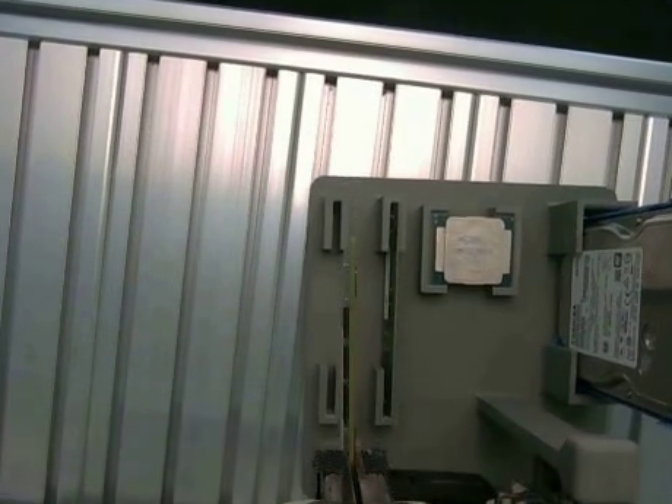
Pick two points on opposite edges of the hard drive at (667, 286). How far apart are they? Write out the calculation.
Physical span: about 10.4 cm
Edges: (662, 417), (671, 203)
Apparent span = sqrt((671 - 662)^2 + (417 - 203)^2) = 214 px
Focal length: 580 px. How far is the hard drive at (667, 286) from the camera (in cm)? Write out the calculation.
Depth = focal length * physical span / apparent span = 580 * 10.4 / 214 = 28.2 cm
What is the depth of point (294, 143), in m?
0.389
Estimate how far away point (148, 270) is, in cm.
38.8
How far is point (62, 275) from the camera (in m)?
0.387
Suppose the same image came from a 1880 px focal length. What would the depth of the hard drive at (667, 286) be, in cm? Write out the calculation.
Depth = focal length * physical span / apparent span = 1880 * 10.4 / 214 = 91.4 cm
